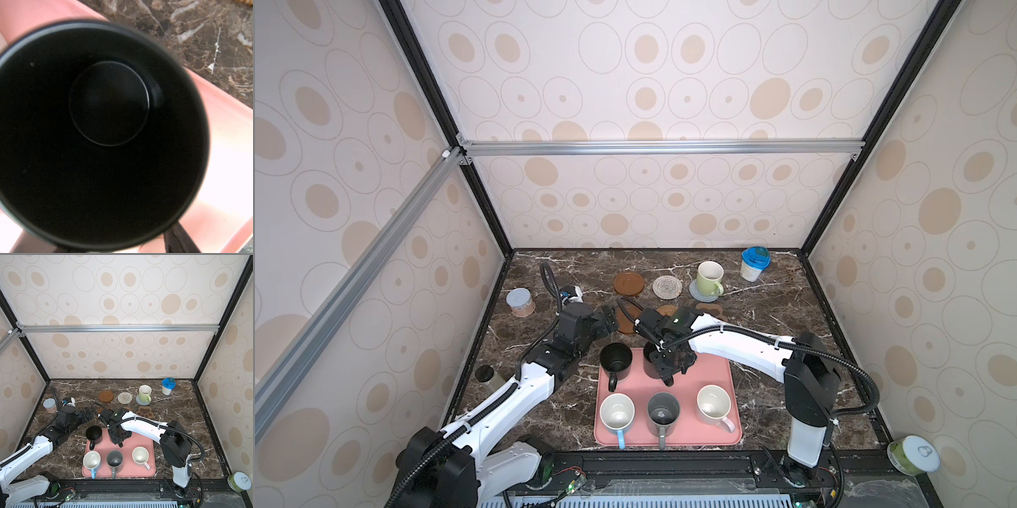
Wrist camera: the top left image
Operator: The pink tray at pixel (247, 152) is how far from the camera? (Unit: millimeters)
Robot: approximately 168 millimeters
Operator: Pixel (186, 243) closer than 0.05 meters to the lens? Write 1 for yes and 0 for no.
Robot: 0
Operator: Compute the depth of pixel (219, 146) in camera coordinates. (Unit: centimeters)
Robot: approximately 16.5 centimeters
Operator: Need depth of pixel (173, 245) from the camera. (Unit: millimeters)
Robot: approximately 75 millimeters
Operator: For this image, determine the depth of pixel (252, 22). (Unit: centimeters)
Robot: approximately 13.7 centimeters
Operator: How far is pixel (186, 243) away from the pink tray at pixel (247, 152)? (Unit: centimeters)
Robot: approximately 14.2 centimeters
